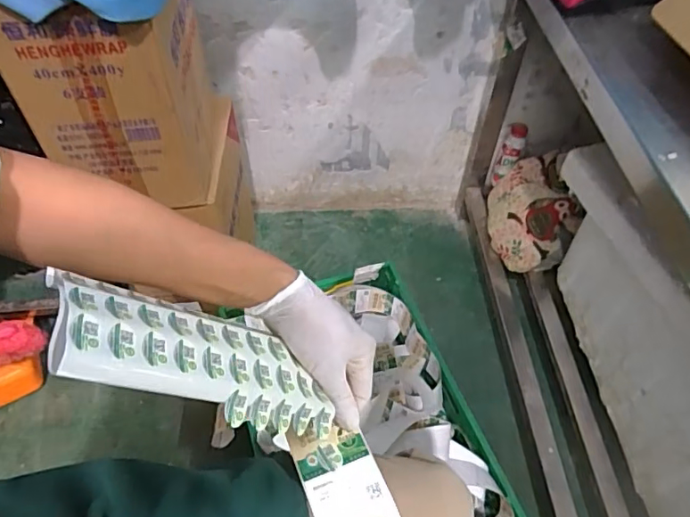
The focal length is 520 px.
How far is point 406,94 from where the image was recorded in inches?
52.72

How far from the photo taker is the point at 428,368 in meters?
1.083

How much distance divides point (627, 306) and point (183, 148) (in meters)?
0.854

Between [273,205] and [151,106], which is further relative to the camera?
[273,205]

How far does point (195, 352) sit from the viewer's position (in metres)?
0.331

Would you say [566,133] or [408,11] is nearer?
[408,11]

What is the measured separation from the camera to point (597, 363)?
3.632 feet

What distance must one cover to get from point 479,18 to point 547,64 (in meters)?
0.237

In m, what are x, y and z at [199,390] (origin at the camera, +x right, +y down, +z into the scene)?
(-0.090, 0.082, 0.323)

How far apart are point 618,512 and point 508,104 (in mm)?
974

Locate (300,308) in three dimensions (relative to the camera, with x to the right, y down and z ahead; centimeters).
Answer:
(-3.4, 3.8, 39.7)

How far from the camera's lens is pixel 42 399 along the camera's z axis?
3.921 feet

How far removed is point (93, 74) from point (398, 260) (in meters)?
0.973

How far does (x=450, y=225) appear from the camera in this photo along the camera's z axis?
1635 millimetres

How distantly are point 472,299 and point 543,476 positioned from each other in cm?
50.2

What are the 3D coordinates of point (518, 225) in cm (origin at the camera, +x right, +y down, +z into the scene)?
(42.2, -8.1, 126.5)

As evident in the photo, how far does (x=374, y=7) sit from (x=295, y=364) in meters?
0.994

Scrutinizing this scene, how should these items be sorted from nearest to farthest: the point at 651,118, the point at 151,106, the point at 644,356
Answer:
the point at 651,118
the point at 151,106
the point at 644,356

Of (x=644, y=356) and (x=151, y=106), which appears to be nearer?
(x=151, y=106)

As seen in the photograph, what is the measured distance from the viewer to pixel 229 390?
33.6 centimetres

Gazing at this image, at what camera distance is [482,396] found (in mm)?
1326

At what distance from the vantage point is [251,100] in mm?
1298

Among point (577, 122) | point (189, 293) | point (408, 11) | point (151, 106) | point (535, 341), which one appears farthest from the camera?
point (577, 122)
